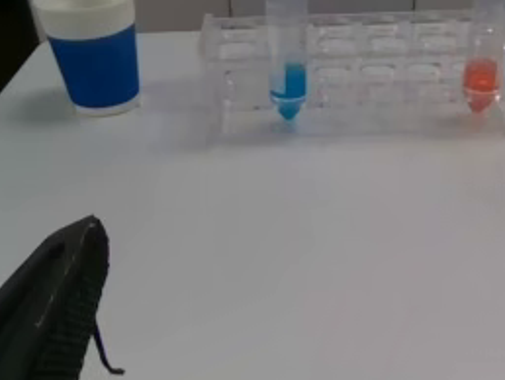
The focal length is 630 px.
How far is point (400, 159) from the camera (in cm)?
46.0
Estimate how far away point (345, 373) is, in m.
0.31
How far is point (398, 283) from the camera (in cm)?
36.0
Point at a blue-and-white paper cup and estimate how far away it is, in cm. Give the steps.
Position in the image: (89, 53)
Endpoints: (54, 49), (136, 45)
Apparent size = sqrt((136 - 54)**2 + (49 - 45)**2) = 82 px
True size ~ 6.3 cm
Distance = focal length * true size / apparent size = 630 * 6.3 / 82 = 48.4 cm
